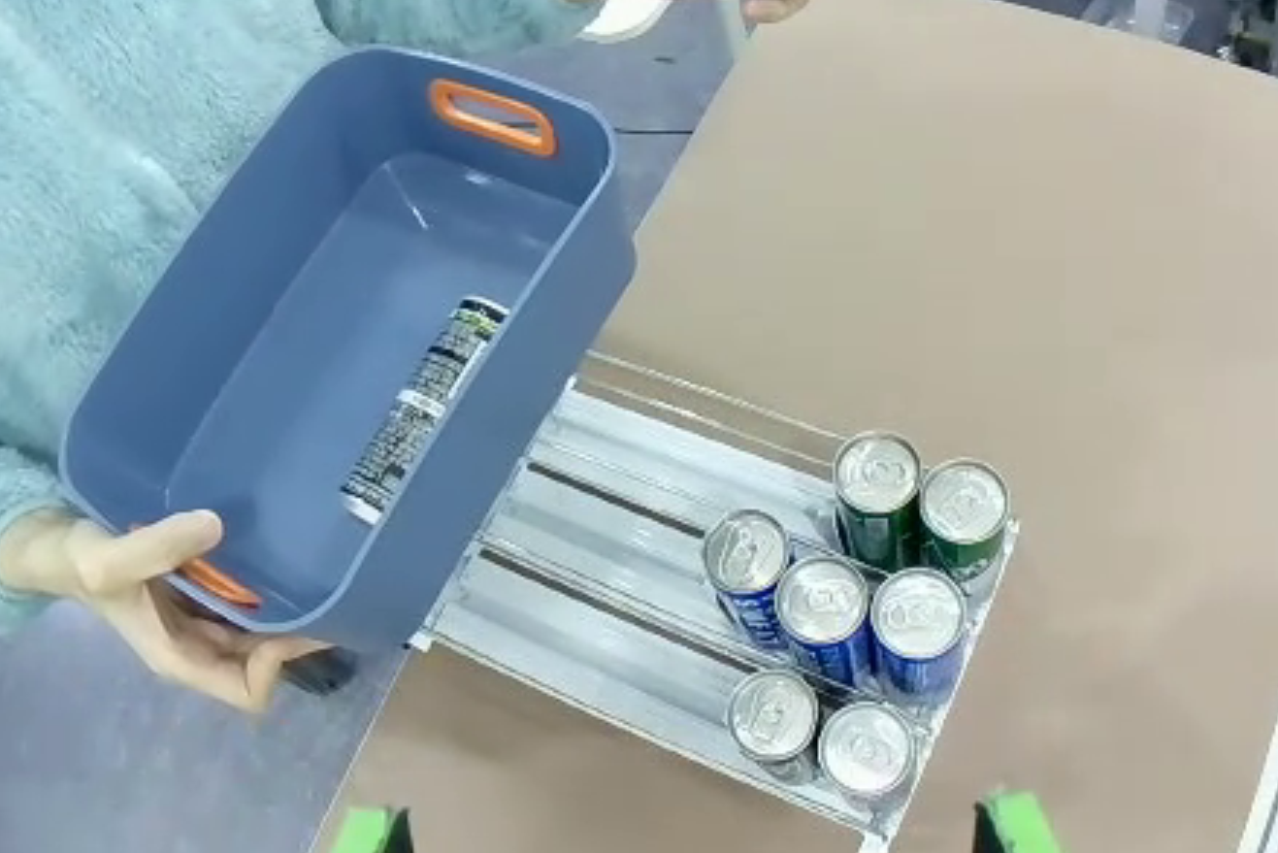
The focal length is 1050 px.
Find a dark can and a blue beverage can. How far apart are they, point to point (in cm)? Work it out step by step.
Dark can: pixel (746, 545), depth ~ 59.3 cm
Blue beverage can: pixel (825, 589), depth ~ 57.2 cm
Offset across the image ~ 4.8 cm
Depth offset = 59.3 - 57.2 = 2.1 cm
Straight-line distance = sqrt(offset across the image**2 + depth offset**2) = sqrt(4.8**2 + 2.1**2) = 5.2 cm
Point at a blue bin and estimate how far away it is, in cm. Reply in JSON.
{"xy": [417, 181], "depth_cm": 58.1}
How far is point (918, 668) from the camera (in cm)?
56.8
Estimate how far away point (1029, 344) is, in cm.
76.3
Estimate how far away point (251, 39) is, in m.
0.591
